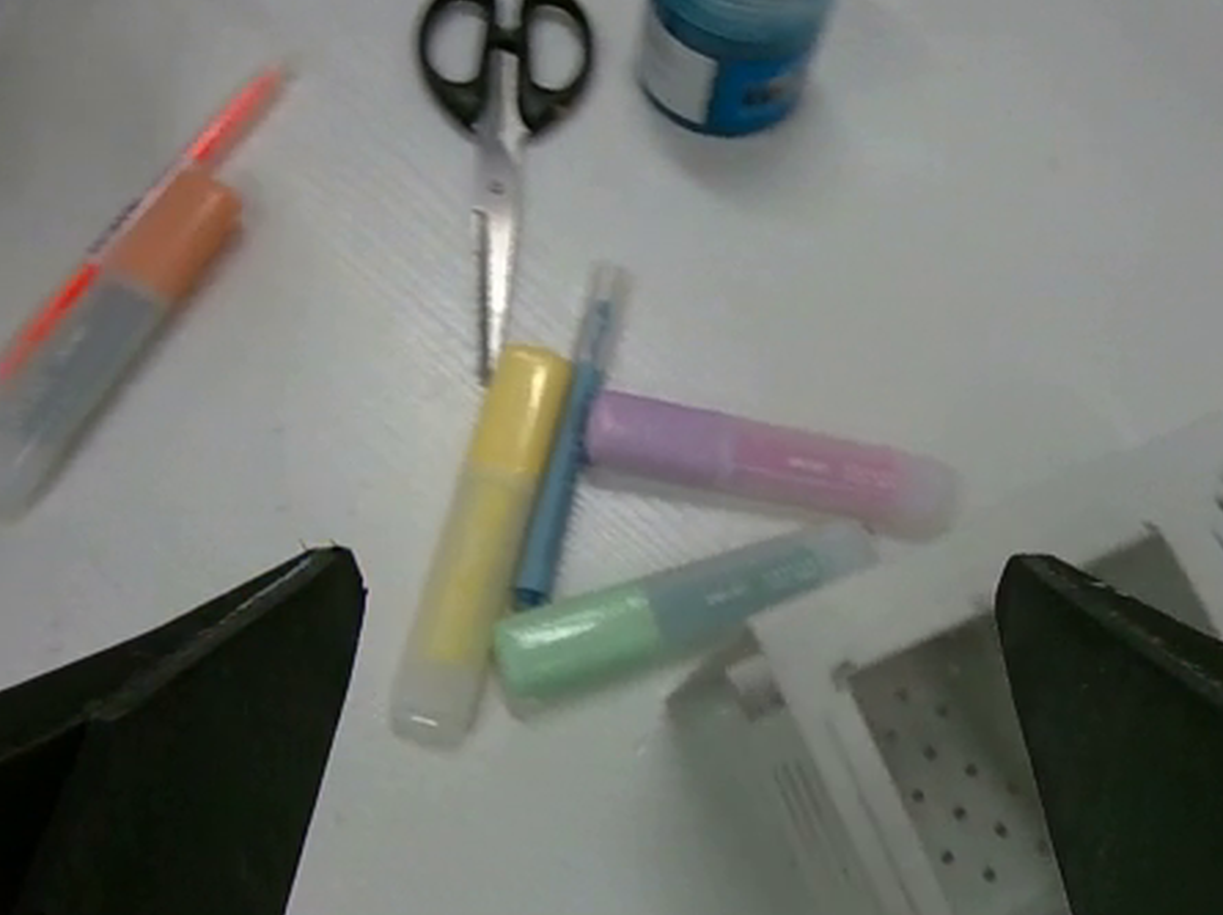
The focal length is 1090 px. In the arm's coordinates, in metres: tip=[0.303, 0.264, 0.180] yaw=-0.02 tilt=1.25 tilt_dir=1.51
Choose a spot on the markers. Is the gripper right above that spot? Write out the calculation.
Markers: at (476, 539)
Spot straight below the gripper: (596, 733)
Gap right in the image ~ -0.038 m
Gap up in the image ~ 0.052 m
Image right, in the arm's axes = (cos(yaw), sin(yaw)) = (cos(-0.02), sin(-0.02)) = (1.000, -0.020)
Image up, in the arm's axes = (-sin(yaw), cos(yaw)) = (0.020, 1.000)
Move = gap right * image right + gap up * image up = -0.038 * (1.000, -0.020) + 0.052 * (0.020, 1.000) = (-0.037, 0.053) m
New position = tip + move = (0.303, 0.264) + (-0.037, 0.053) = (0.266, 0.317) m
Distance to move = sqrt((-0.037)**2 + 0.053**2) = 0.065 m
Lined up (within 0.02 m)? 0.065 >= 0.02, so no
